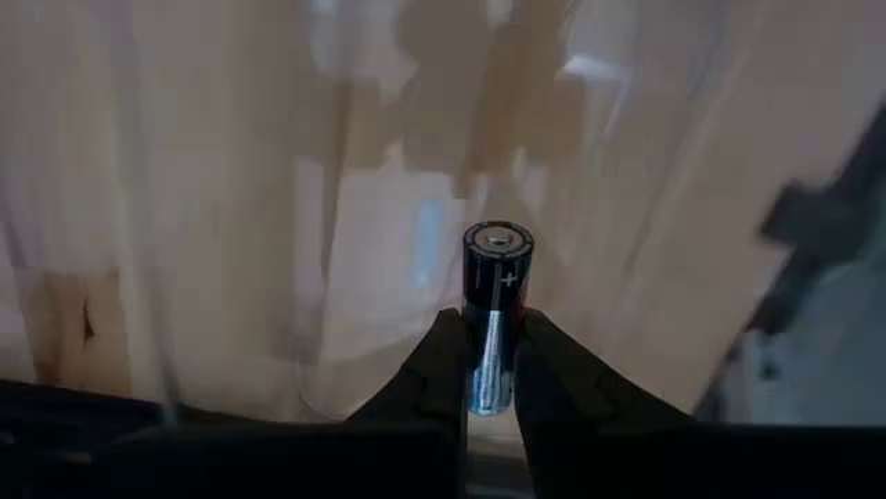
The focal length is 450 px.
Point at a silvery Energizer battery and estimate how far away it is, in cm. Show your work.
Pixel: (500, 243)
Opposite edges: (464, 317), (521, 319)
Span in the image = sqrt((521 - 464)^2 + (319 - 317)^2) = 57 px
True span ≈ 1.2 cm
Depth = focal length * true span / span in the image = 450 * 1.2 / 57 = 9.5 cm
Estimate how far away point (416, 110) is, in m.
0.170
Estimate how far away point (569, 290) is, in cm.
20.4
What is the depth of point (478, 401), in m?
0.102
